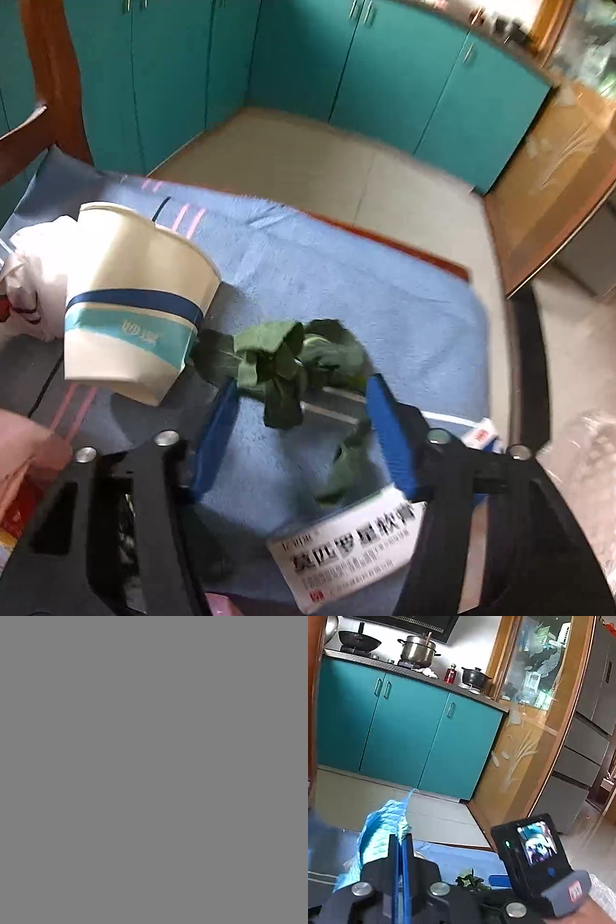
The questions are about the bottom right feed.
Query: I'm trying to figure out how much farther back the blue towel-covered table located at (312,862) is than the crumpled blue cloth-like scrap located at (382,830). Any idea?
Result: Just about 0.17 m.
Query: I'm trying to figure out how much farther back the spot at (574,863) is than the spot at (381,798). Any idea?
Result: Just about 0.26 m.
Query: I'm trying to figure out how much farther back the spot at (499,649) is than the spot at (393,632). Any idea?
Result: Just about 0.33 m.
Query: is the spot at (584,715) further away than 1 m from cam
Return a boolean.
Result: true
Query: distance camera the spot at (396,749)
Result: 1.54 m from the camera.
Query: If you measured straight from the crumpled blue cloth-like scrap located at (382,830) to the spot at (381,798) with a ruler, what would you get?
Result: Around 1.40 m, point to point.
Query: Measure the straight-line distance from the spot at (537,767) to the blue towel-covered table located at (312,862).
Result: Best guess: 1.18 m.
